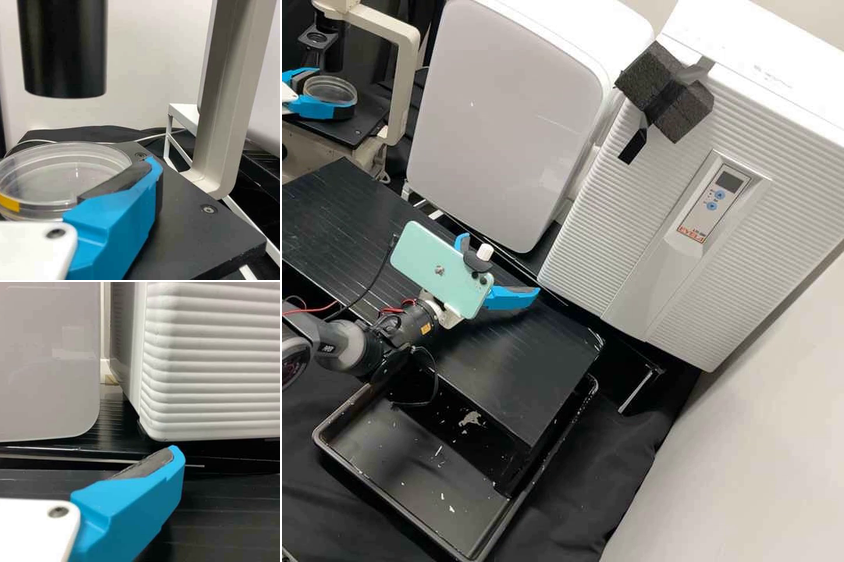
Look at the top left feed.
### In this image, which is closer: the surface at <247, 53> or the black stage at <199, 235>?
The black stage at <199, 235>.

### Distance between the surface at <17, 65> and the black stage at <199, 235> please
77.2cm

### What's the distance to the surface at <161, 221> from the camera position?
17.1cm, roughly.

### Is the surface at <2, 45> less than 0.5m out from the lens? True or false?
False

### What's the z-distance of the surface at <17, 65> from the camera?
Its depth is about 76.8cm.

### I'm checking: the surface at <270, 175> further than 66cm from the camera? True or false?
False

